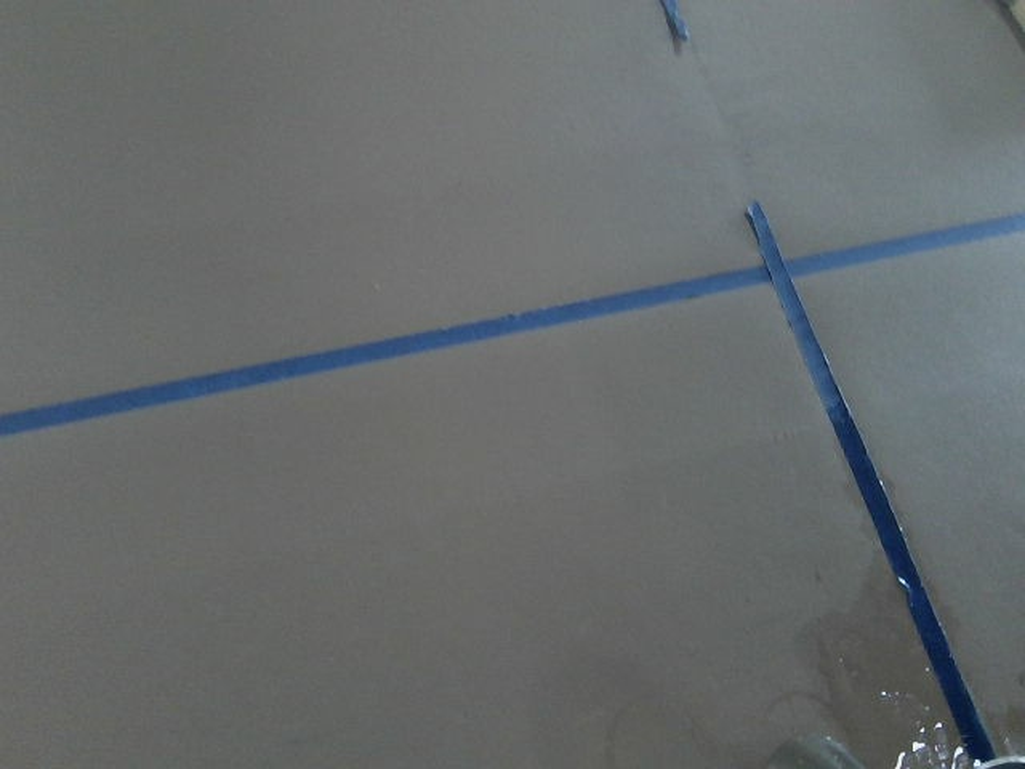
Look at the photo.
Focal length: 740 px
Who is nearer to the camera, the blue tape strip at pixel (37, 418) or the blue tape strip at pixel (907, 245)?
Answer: blue tape strip at pixel (37, 418)
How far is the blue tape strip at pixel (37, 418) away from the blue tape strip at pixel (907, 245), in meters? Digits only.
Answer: 0.418
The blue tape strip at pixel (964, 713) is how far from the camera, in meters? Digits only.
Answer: 0.304
